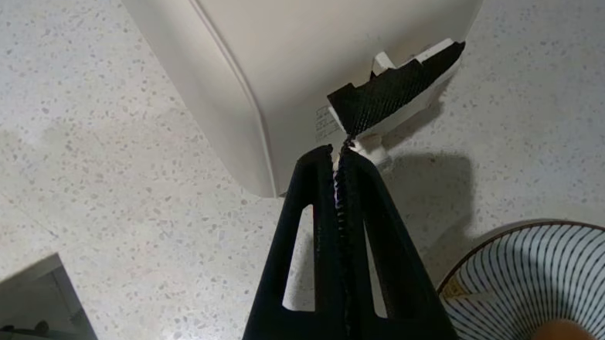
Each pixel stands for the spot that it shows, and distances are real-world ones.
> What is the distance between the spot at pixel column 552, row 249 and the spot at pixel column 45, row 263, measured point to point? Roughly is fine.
The direct distance between the spot at pixel column 552, row 249 and the spot at pixel column 45, row 263 works out to 320 millimeters.
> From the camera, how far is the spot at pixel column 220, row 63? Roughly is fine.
The estimated depth of the spot at pixel column 220, row 63 from the camera is 174 millimeters.
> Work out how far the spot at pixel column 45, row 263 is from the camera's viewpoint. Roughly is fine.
The range from the camera to the spot at pixel column 45, row 263 is 311 millimeters.
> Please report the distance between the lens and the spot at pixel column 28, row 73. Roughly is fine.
In this image, the depth of the spot at pixel column 28, row 73 is roughly 339 millimeters.
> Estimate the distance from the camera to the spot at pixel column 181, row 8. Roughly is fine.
The distance from the camera to the spot at pixel column 181, row 8 comes out to 176 millimeters.
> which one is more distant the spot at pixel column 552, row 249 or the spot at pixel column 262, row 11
From the camera's viewpoint, the farther of the spot at pixel column 552, row 249 and the spot at pixel column 262, row 11 is the spot at pixel column 552, row 249.
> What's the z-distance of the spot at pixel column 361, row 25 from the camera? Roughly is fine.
From where the picture was taken, the spot at pixel column 361, row 25 is about 179 millimeters away.
